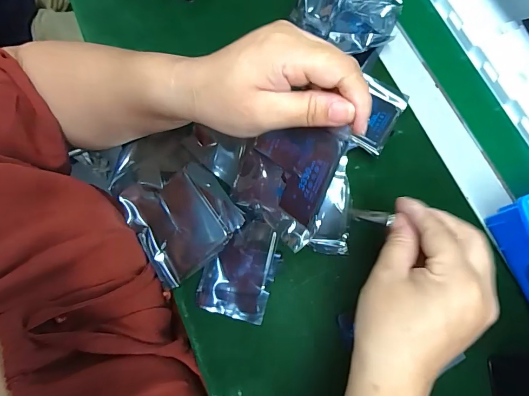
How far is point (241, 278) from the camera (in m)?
0.310
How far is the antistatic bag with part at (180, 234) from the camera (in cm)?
31.8
